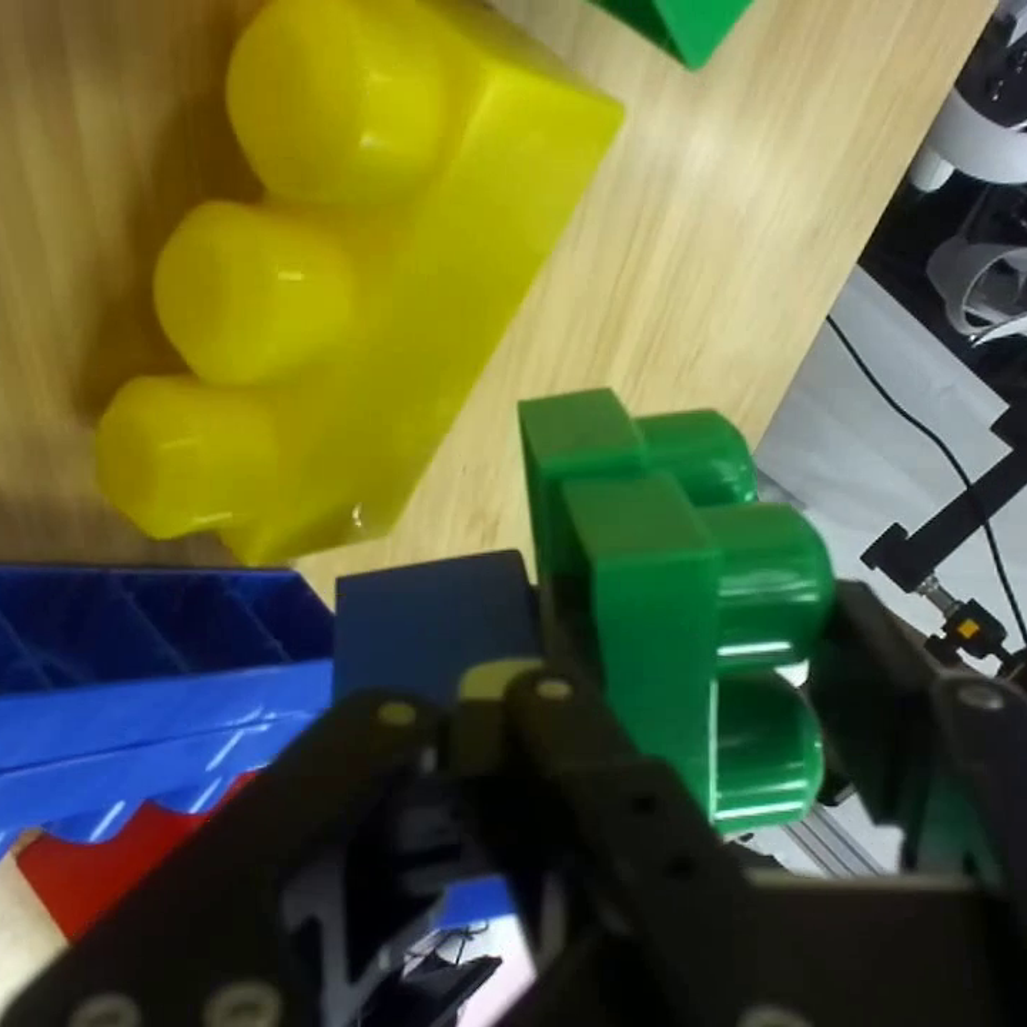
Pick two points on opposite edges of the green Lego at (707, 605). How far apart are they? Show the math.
Actual size: about 4.4 cm
Endpoints: (543, 625), (832, 591)
Apparent size = sqrt((832 - 543)^2 + (625 - 591)^2) = 291 px
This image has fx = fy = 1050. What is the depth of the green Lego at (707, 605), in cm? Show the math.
Depth = focal length * actual size / apparent size = 1050 * 4.4 / 291 = 15.9 cm
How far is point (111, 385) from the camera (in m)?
0.174
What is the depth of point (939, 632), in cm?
70.3
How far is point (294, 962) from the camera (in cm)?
8.6
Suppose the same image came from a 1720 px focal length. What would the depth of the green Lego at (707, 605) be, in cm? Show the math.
Depth = focal length * actual size / apparent size = 1720 * 4.4 / 291 = 26.0 cm
